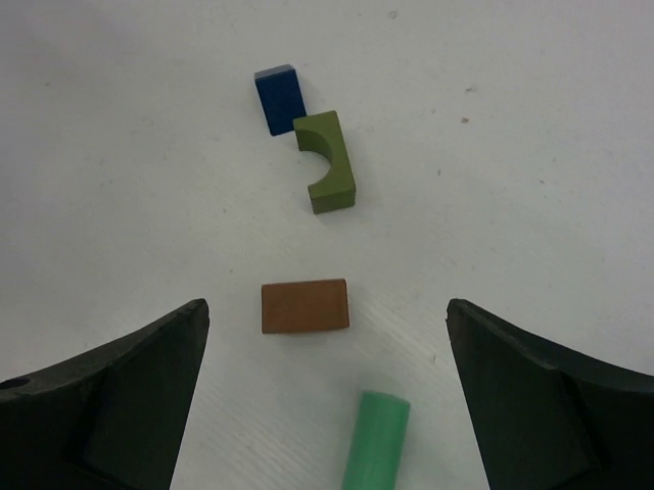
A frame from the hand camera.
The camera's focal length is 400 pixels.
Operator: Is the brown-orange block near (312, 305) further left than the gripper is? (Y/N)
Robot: Y.
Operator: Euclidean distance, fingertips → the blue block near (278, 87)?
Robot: 196 mm.
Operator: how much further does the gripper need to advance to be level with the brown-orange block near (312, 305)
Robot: 47 mm.
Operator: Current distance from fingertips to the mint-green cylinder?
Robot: 104 mm.
